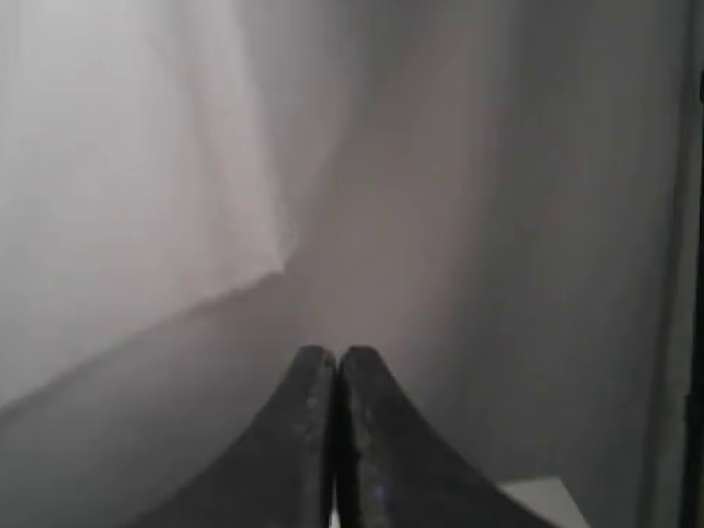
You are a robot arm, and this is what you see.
dist the spot at pixel (339,94) to the spot at pixel (602,157) (cm) ... 32.1
dist the spot at pixel (64,32) to the spot at pixel (133,462) (cm) ... 52.7
dist the spot at pixel (660,411) to the spot at pixel (296,463) (cm) ... 102.6
camera range gap the spot at pixel (660,411) over the spot at pixel (64,32) (cm) ... 33.6
the spot at pixel (133,462) camera distance (cm) ... 90.2
camera-to-spot at pixel (296,463) distance (cm) ... 7.9
camera range to the spot at pixel (303,98) (cm) ... 72.2
